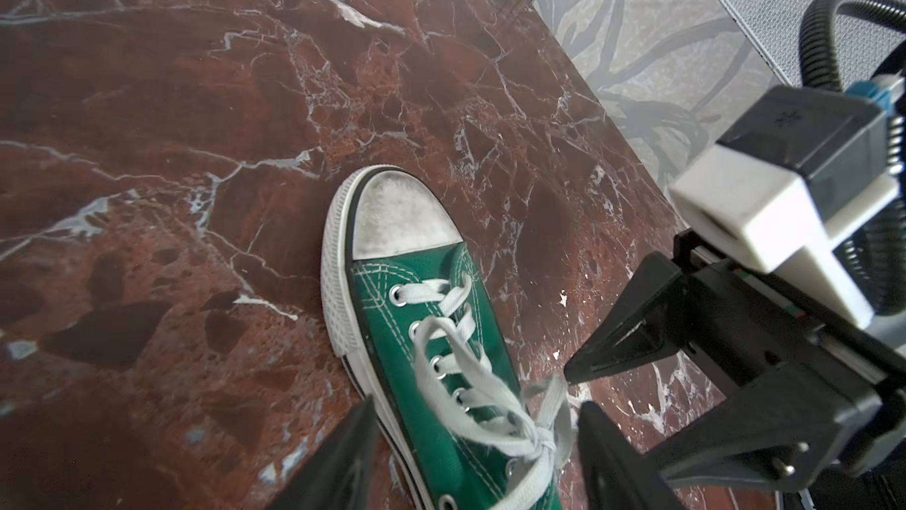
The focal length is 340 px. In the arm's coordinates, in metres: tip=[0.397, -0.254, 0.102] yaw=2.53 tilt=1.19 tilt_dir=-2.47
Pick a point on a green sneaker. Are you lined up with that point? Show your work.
Green sneaker: at (409, 315)
Spot straight below the gripper: (358, 452)
Error right in the picture ≈ 0.001 m
Error up in the picture ≈ 0.048 m
Picture right, in the arm's axes = (cos(yaw), sin(yaw)) = (cos(2.53), sin(2.53)) = (-0.819, 0.574)
Picture up, in the arm's axes = (-sin(yaw), cos(yaw)) = (-0.574, -0.819)
Move = error right × picture right + error up × picture up = 0.001 × (-0.819, 0.574) + 0.048 × (-0.574, -0.819) = (-0.028, -0.039) m
Target = tip + move = (0.397, -0.254) + (-0.028, -0.039) = (0.369, -0.293) m
Distance to move = √((-0.028)² + (-0.039)²) = 0.048 m
Lined up (within 0.02 m)? 0.048 ≥ 0.02, so no
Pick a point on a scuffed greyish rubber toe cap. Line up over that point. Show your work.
Scuffed greyish rubber toe cap: at (403, 222)
Spot straight below the gripper: (358, 452)
Error right in the picture ≈ -0.010 m (measured in the arm's xy plane; from this camera angle, the point appears right of the landing spot)
Error up in the picture ≈ 0.092 m
Picture right, in the arm's axes = (cos(yaw), sin(yaw)) = (cos(2.53), sin(2.53)) = (-0.819, 0.574)
Picture up, in the arm's axes = (-sin(yaw), cos(yaw)) = (-0.574, -0.819)
Move = error right × picture right + error up × picture up = -0.010 × (-0.819, 0.574) + 0.092 × (-0.574, -0.819) = (-0.045, -0.081) m
Target = tip + move = (0.397, -0.254) + (-0.045, -0.081) = (0.352, -0.335) m
Distance to move = √((-0.045)² + (-0.081)²) = 0.093 m
Lined up before the move (within 0.02 m)? 0.093 ≥ 0.02, so no
